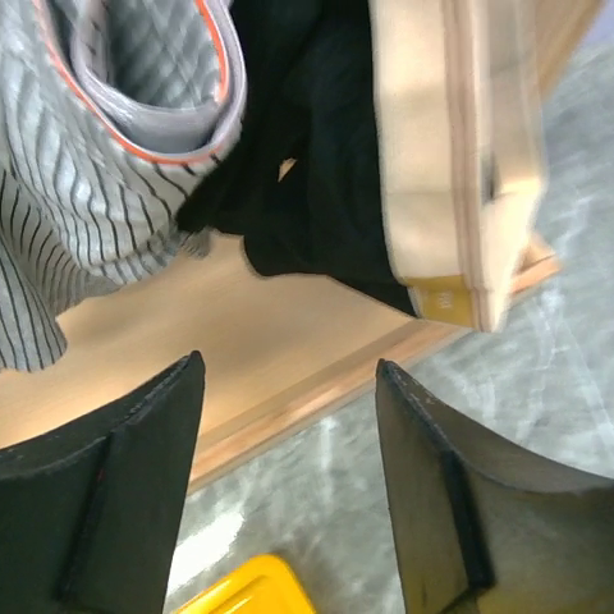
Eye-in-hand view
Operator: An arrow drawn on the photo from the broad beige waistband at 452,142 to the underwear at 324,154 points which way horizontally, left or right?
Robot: left
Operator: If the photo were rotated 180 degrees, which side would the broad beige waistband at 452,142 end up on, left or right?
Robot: left
